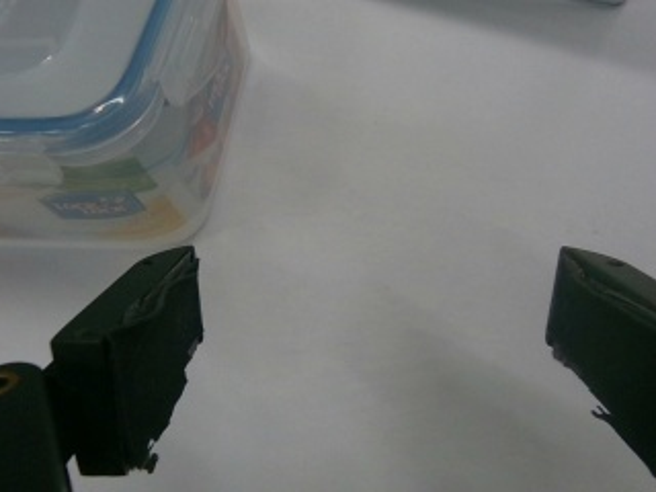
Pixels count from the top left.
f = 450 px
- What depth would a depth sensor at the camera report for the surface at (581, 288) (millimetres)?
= 80
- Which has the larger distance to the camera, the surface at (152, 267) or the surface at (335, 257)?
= surface at (335, 257)
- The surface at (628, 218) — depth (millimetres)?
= 166
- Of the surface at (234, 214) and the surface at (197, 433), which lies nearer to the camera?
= surface at (197, 433)
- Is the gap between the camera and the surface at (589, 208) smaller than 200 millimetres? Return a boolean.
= true
